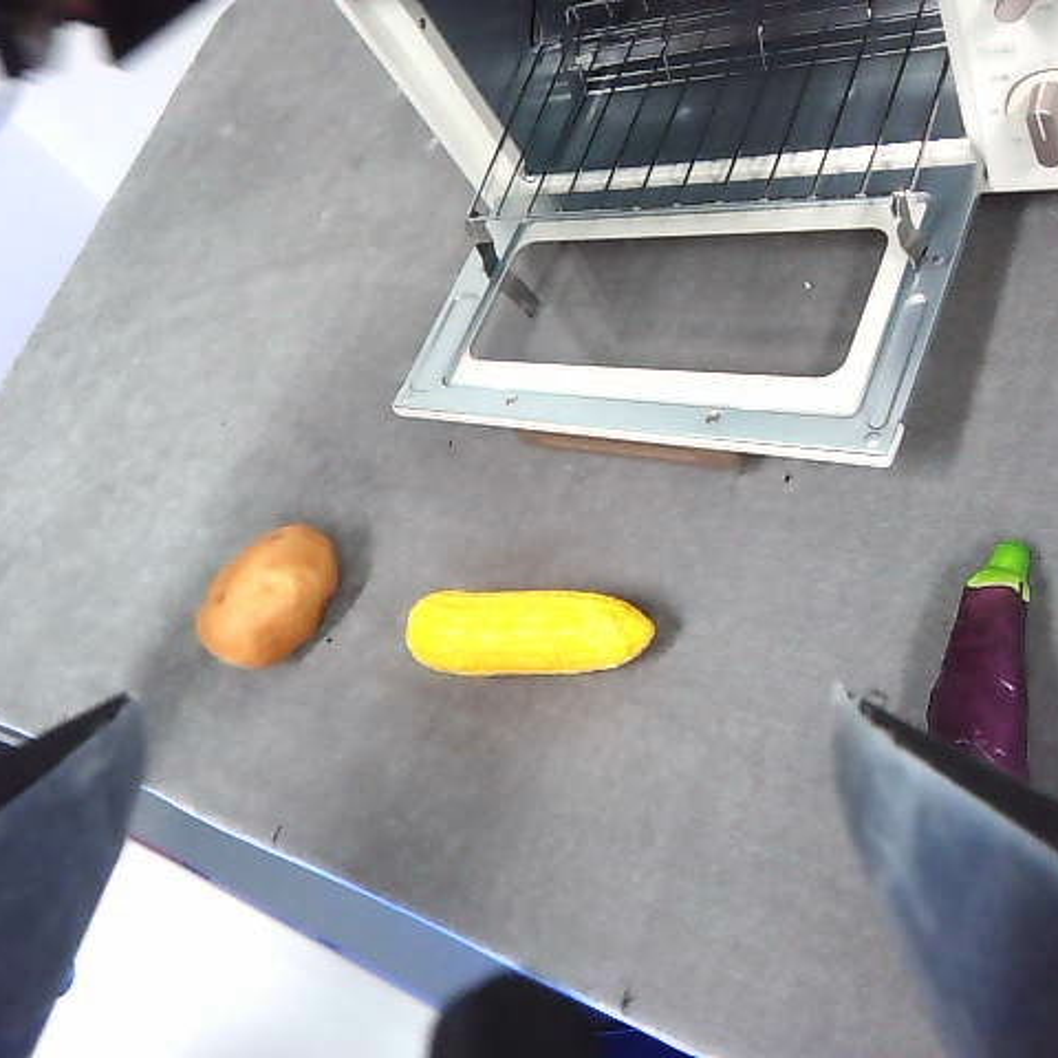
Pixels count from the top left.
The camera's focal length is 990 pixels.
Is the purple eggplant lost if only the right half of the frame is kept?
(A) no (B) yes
(A)
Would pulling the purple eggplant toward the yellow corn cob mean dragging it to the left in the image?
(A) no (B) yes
(B)
